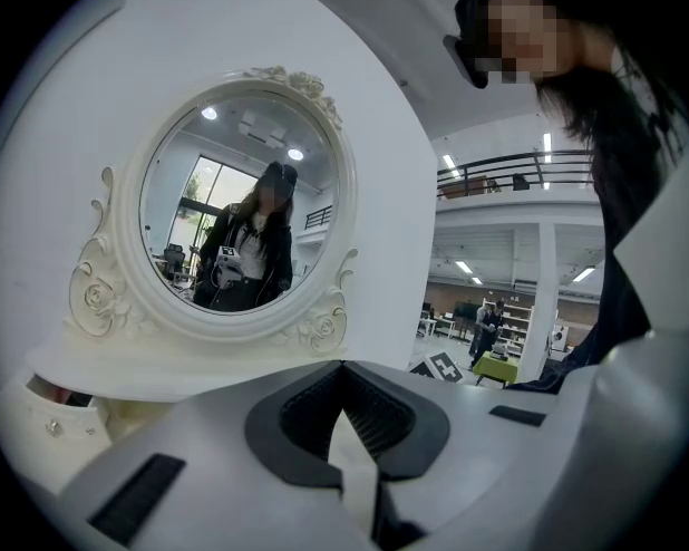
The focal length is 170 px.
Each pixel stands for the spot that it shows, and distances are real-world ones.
I want to know how far the point at (403, 273) is from the point at (360, 195). Tell me briefly.
Around 14.4 in, point to point.
How far from the camera would you say the point at (194, 274) is? Answer in a sentence.
It's 10.4 in away.
Which one's further back, the point at (437, 267) or the point at (360, 195)? Tell me briefly.
The point at (437, 267), by depth.
For this image, determine the depth of the point at (465, 338). Answer in a sentence.
I'd estimate 176.2 in.
Find the depth of the point at (282, 305). Answer in a sentence.
The point at (282, 305) sits about 14.2 in away.
How far does the camera sit from the point at (303, 221)? Answer in a sentence.
The depth is 16.0 in.
Compute the depth of the point at (403, 273) in camera coordinates. Tell me briefly.
About 26.6 in from the camera.
